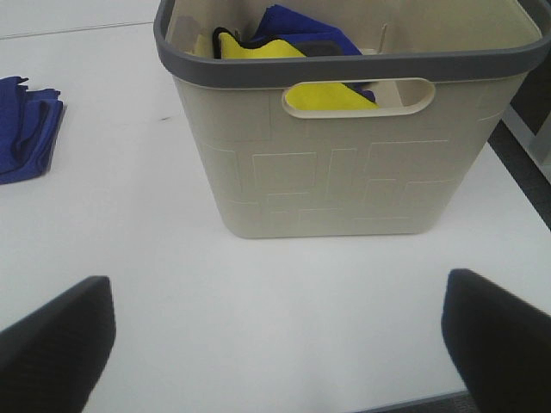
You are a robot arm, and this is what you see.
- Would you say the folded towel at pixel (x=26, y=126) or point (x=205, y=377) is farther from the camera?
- the folded towel at pixel (x=26, y=126)
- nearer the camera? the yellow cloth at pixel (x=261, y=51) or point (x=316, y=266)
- point (x=316, y=266)
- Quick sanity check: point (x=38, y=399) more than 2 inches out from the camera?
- yes
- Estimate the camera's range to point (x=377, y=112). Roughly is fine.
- 11 inches
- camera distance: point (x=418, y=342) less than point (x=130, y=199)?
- yes
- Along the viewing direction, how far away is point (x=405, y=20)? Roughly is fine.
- 21 inches
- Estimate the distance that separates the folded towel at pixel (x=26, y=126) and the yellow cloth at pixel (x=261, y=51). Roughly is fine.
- 12 inches
